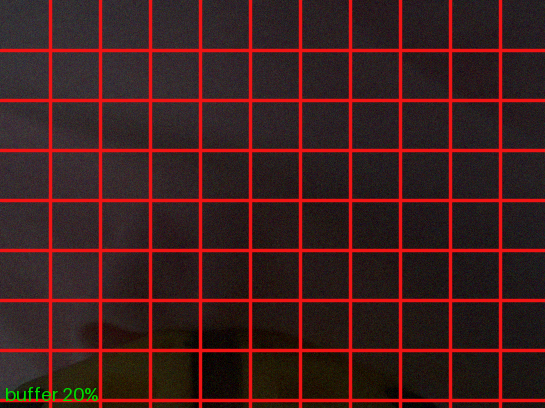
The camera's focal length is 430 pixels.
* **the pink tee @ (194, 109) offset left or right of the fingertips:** left by 4 mm
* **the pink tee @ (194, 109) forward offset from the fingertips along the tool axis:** 12 mm
